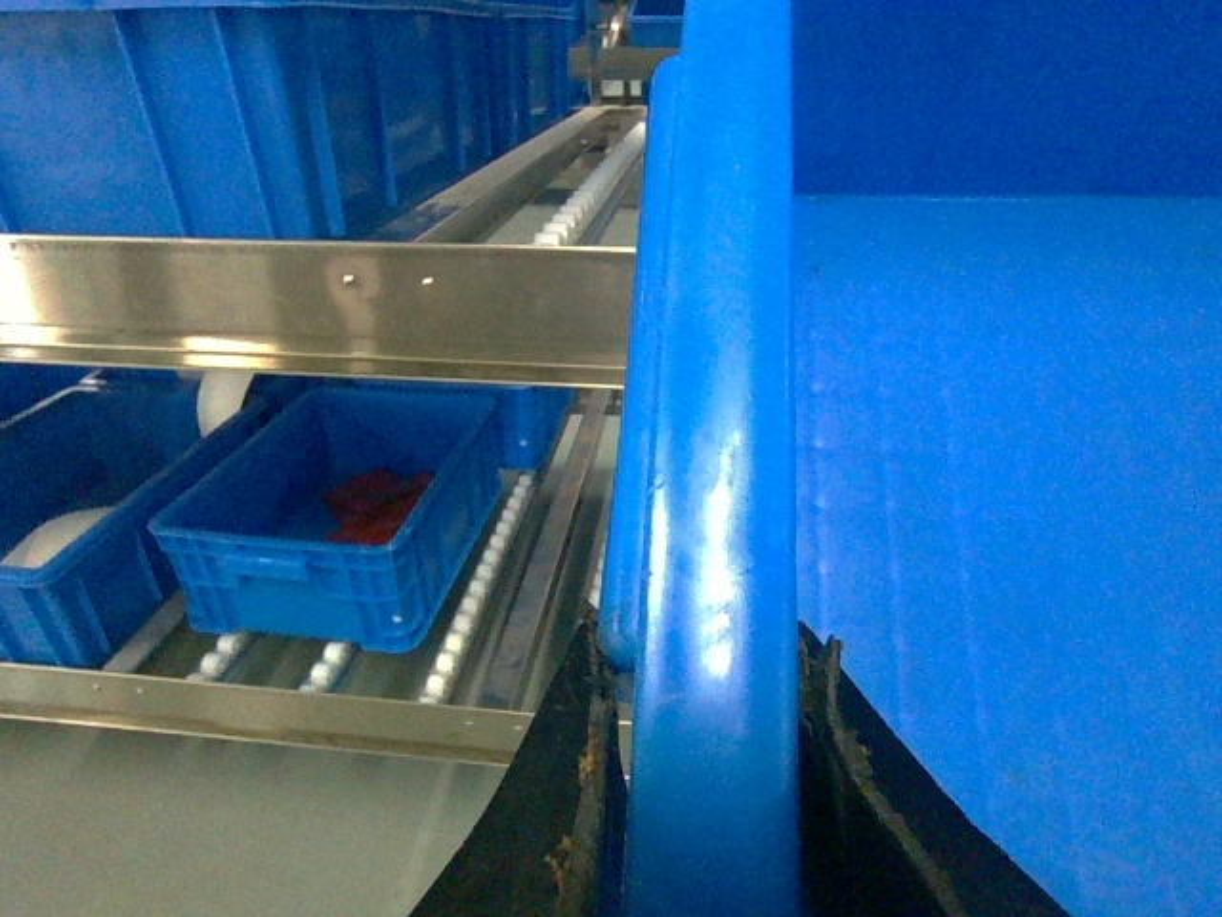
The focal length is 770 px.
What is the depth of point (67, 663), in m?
0.933
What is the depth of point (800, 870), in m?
0.074
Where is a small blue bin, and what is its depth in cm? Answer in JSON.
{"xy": [100, 447], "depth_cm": 134.0}
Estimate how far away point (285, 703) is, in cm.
90.9
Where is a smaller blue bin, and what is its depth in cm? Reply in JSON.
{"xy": [243, 539], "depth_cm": 90.9}
